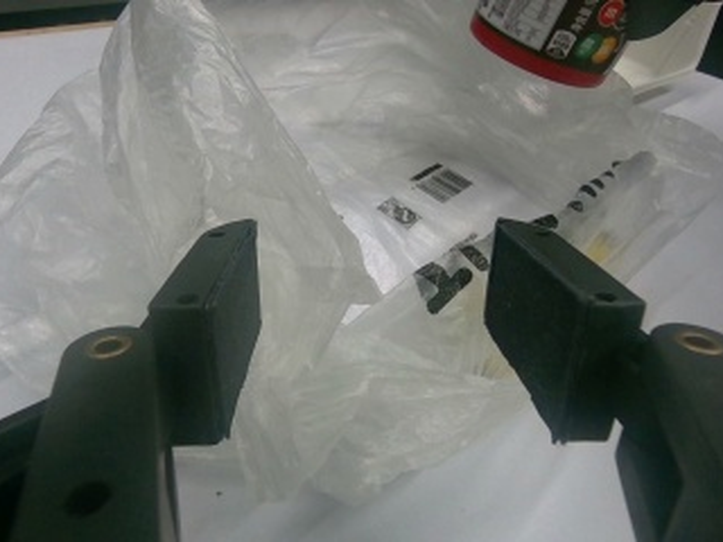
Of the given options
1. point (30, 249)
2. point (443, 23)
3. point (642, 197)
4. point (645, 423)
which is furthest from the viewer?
point (443, 23)

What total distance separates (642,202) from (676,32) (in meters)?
0.368

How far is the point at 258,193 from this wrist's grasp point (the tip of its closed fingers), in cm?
3.8

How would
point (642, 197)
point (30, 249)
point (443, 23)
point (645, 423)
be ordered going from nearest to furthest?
point (645, 423) < point (30, 249) < point (642, 197) < point (443, 23)

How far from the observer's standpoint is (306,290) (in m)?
0.129

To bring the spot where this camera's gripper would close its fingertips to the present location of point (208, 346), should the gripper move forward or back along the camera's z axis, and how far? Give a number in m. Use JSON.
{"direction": "back", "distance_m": 0.036}

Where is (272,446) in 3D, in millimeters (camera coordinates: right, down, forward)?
(-20, 40, 110)

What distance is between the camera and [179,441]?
0.079 meters

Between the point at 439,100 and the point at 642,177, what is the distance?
0.128 m

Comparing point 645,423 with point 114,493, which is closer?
point 114,493

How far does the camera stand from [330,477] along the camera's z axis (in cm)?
12.8

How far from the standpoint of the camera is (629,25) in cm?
18.8

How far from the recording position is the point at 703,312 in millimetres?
261

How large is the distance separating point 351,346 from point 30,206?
0.412 feet

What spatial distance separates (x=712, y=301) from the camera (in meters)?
0.269

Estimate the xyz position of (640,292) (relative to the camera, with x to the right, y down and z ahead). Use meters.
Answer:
(0.147, 0.011, 0.263)

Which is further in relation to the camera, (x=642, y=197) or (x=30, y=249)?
(x=642, y=197)

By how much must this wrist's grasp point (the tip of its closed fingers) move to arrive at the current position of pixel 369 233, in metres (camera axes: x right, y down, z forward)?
(-0.002, -0.021, 0.139)

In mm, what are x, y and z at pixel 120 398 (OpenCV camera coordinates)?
(-31, 16, 62)

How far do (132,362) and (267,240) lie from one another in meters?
0.060

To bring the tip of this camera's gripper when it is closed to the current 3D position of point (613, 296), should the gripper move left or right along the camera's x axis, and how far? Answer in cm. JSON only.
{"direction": "right", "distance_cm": 3.4}

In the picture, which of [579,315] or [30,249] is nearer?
[579,315]

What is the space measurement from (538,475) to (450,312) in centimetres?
7.1

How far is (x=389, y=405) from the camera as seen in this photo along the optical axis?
5.18 inches

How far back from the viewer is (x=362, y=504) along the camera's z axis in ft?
0.507

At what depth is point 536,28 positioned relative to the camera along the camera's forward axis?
0.617 ft
